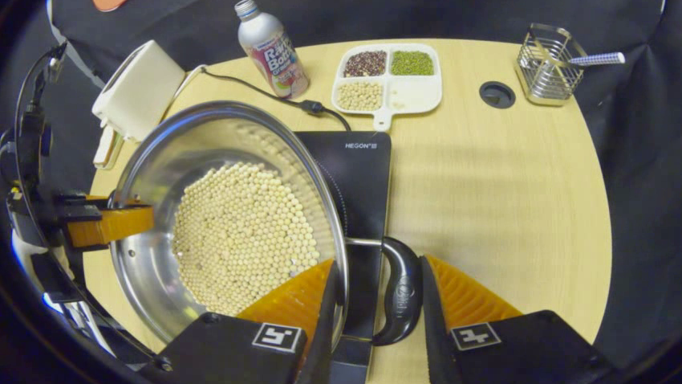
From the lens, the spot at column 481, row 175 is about 26 centimetres away.
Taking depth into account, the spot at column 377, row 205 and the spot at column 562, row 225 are 22 centimetres apart.
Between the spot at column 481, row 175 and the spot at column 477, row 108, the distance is 11 centimetres.
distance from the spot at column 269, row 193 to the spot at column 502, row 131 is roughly 28 centimetres
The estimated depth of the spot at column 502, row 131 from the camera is 27 centimetres.
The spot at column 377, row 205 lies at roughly 24 centimetres from the camera.
